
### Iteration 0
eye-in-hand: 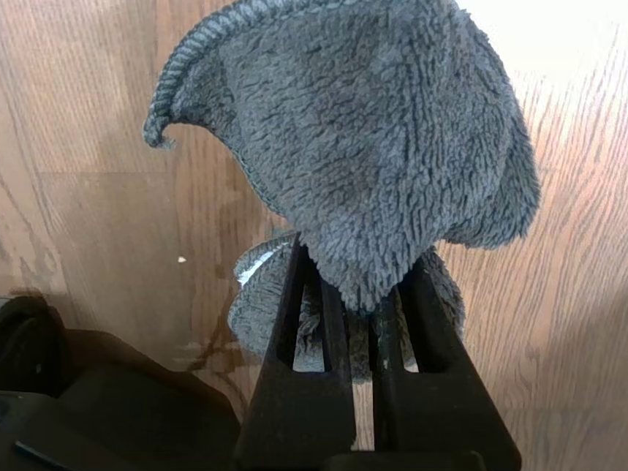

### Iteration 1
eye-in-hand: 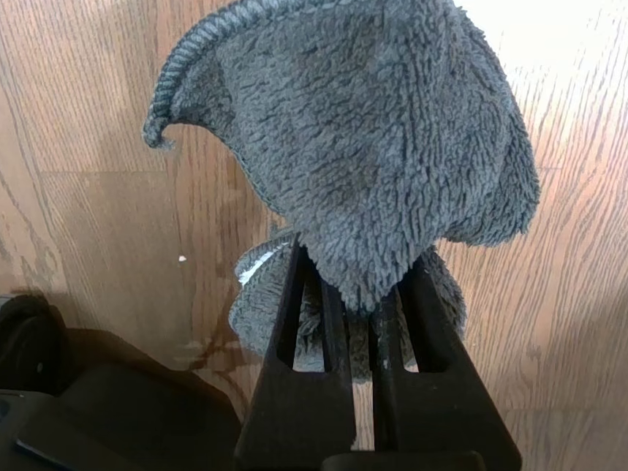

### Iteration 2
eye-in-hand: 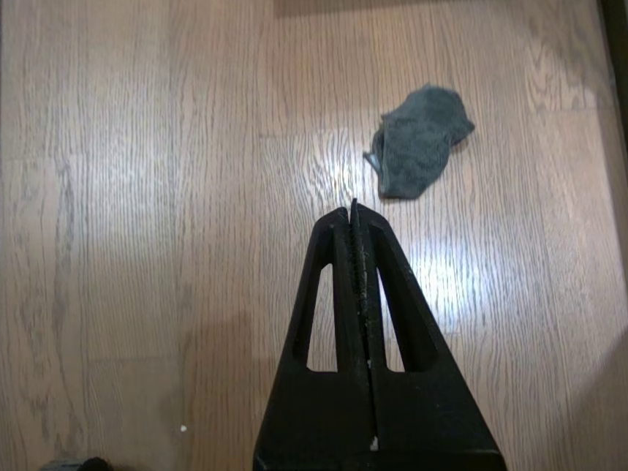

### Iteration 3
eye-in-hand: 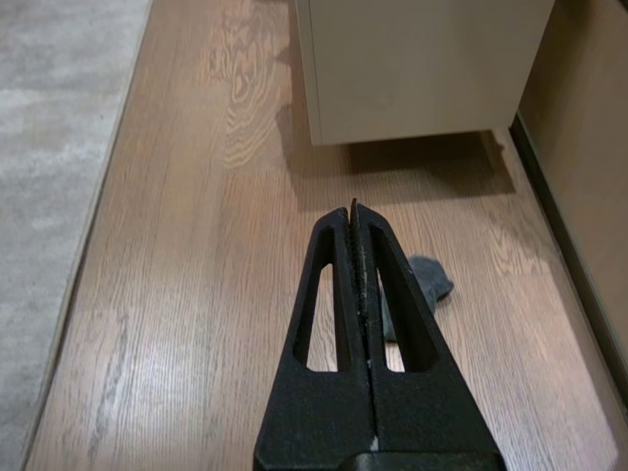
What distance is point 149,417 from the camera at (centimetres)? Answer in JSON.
{"estimate_cm": 72.5}
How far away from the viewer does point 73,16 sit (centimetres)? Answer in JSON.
{"estimate_cm": 139.6}
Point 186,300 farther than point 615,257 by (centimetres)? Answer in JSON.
{"estimate_cm": 15.3}
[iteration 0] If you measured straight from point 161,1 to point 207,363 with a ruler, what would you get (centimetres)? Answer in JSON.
{"estimate_cm": 37.2}
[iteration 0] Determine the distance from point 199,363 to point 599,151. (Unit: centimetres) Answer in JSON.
{"estimate_cm": 46.9}
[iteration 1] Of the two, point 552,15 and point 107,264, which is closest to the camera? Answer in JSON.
{"estimate": "point 552,15"}
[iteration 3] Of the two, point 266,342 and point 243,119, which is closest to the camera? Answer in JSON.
{"estimate": "point 266,342"}
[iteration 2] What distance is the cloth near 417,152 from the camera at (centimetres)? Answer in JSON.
{"estimate_cm": 60.9}
